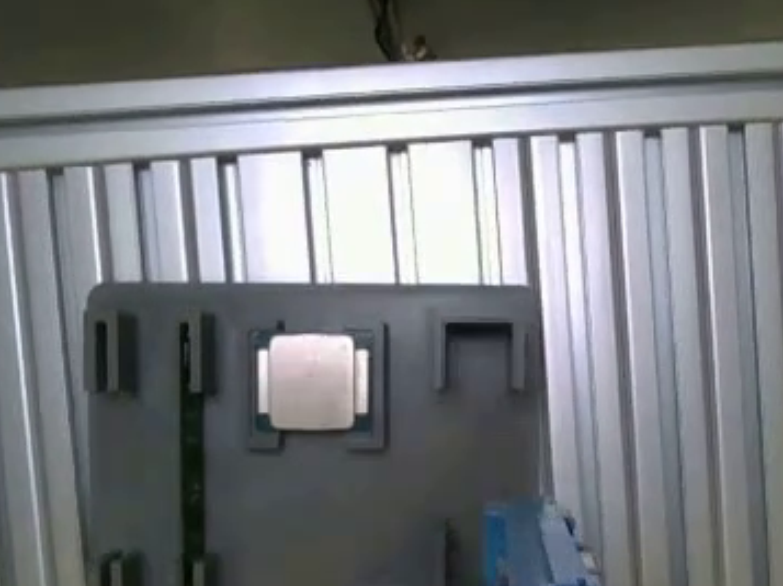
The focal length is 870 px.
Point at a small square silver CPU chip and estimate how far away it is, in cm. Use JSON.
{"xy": [303, 369], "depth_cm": 38.2}
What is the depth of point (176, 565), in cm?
38.1
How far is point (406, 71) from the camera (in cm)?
39.6
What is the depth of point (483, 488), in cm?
40.2
